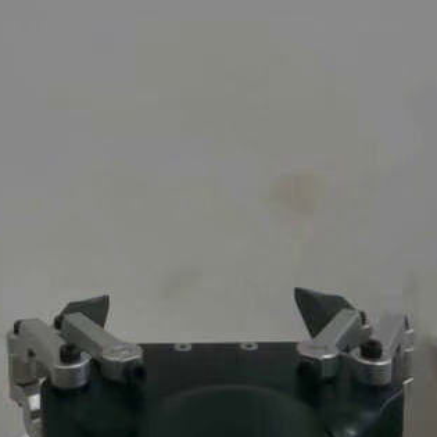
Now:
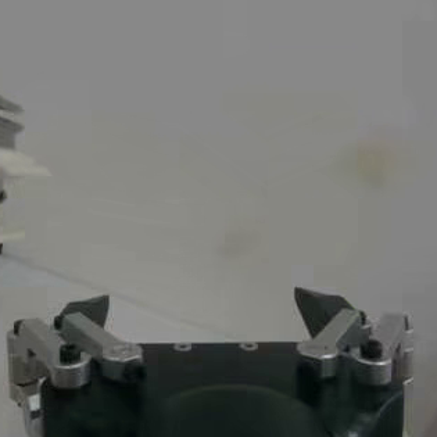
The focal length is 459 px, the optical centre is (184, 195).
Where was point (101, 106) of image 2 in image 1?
[33, 163]
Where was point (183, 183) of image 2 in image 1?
[120, 232]
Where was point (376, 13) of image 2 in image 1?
[285, 54]
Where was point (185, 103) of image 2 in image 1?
[114, 154]
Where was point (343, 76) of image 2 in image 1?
[262, 116]
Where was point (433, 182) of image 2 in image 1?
[356, 207]
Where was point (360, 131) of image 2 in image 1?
[283, 165]
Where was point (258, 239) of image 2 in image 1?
[198, 279]
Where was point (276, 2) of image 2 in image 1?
[192, 51]
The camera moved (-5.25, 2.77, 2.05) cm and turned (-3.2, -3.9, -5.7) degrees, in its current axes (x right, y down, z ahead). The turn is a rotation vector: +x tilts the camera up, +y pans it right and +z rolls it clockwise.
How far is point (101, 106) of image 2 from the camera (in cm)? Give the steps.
In image 1: (33, 163)
Lens distortion: small
Corrected for the turn = (33, 163) rotated by (3.2, 3.9, 5.7) degrees = (71, 125)
Parallax in x = 71 - 101 = -30 px
Pixels from centre = 71 - 184 = -113 px
Depth = (focal length * move right - pixels from centre * move ahead) / parallax = (459 * (-5.25) - (-113) * 2.05) / (-30) = (-2409.75 - (-231.65)) / (-30) = -2178.1 / (-30) = 72.6 cm
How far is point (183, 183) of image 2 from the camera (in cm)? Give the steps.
In image 1: (120, 232)
Lens distortion: small
Corrected for the turn = (120, 232) rotated by (3.2, 3.9, 5.7) degrees = (150, 201)
Parallax in x = 150 - 183 = -33 px
Pixels from centre = 150 - 184 = -34 px
Depth = (focal length * move right - pixels from centre * move ahead) / parallax = (459 * (-5.25) - (-34) * 2.05) / (-33) = (-2409.75 - (-69.7)) / (-33) = -2340.05 / (-33) = 70.9 cm
